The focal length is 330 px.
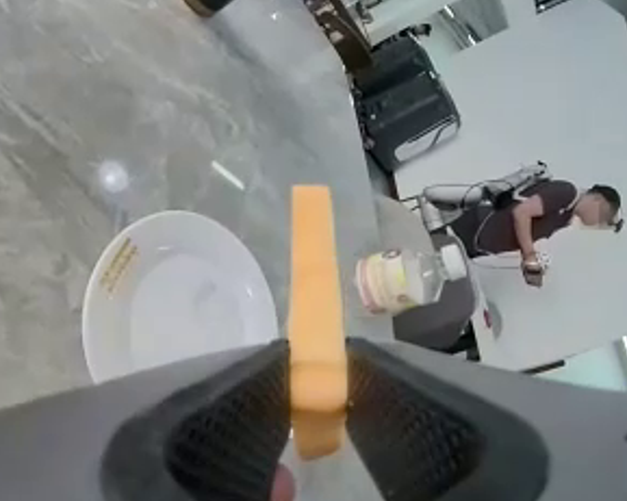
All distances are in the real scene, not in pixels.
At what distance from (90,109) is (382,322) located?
455mm

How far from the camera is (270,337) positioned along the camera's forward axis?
263 millimetres

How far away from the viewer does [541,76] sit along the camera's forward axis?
2796mm

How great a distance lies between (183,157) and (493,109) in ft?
12.26

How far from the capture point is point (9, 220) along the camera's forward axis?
0.13 meters

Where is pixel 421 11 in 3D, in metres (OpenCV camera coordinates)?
(1.403, -2.942, 3.303)

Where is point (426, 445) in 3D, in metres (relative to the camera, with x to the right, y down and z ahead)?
(0.030, 0.055, 0.085)

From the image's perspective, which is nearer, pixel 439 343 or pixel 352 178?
pixel 352 178

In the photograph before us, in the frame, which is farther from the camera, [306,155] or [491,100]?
[491,100]

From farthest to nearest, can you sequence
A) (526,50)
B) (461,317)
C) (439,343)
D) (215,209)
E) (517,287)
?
1. (526,50)
2. (517,287)
3. (439,343)
4. (461,317)
5. (215,209)

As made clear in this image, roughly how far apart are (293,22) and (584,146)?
316.1 centimetres

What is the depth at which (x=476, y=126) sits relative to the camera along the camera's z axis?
3097mm

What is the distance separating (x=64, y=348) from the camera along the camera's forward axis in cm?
14.1

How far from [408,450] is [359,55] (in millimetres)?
2265

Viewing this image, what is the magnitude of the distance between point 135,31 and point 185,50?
59mm

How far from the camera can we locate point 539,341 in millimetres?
2251

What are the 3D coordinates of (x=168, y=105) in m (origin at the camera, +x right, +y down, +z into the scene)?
(-0.122, -0.117, 0.239)

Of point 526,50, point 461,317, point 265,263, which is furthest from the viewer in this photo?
point 526,50

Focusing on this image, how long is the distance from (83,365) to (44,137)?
0.13 meters

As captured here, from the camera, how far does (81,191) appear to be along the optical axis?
165 millimetres

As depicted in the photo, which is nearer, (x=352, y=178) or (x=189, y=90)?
(x=189, y=90)

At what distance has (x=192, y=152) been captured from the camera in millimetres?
252

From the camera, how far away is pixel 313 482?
0.882 ft
